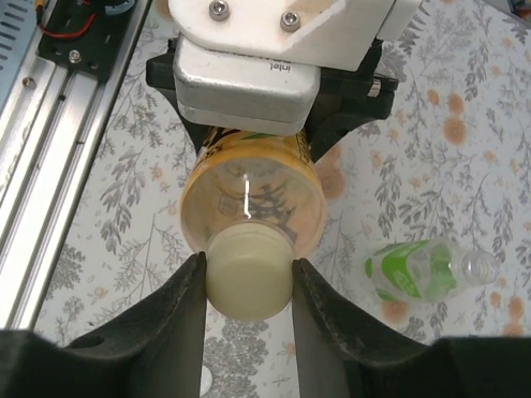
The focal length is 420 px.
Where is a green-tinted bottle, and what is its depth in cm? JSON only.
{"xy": [425, 270], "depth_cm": 39.7}
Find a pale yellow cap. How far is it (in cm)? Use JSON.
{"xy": [250, 270], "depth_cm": 13.8}
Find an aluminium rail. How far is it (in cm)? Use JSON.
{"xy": [18, 150], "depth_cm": 40.1}
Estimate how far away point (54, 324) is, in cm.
38.9
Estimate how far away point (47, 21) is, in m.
0.424
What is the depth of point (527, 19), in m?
0.740
